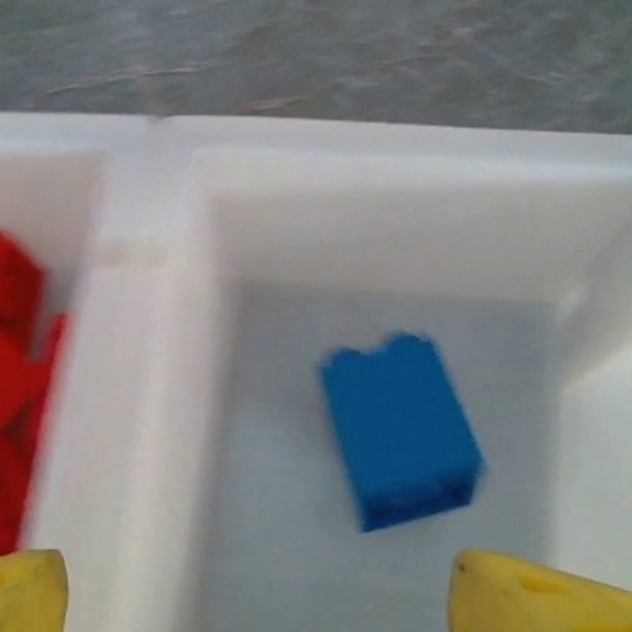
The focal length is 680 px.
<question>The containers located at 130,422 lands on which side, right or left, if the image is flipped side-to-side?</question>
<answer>right</answer>
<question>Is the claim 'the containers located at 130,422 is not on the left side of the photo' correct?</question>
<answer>no</answer>
